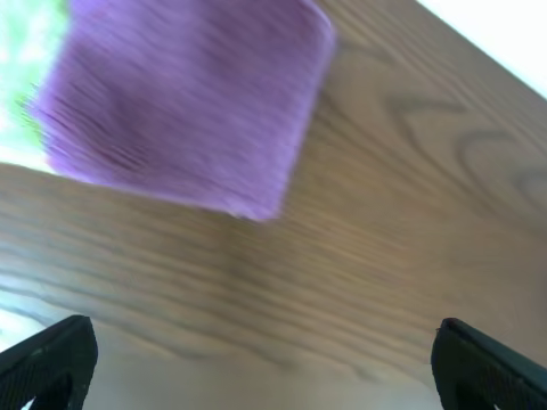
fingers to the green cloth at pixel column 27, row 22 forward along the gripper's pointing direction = 0.139 m
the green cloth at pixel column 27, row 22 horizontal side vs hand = Left
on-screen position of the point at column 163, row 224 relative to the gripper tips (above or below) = Above
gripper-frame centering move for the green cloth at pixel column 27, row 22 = 0.119 m left / 0.074 m up
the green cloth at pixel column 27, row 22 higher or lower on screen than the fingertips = Higher
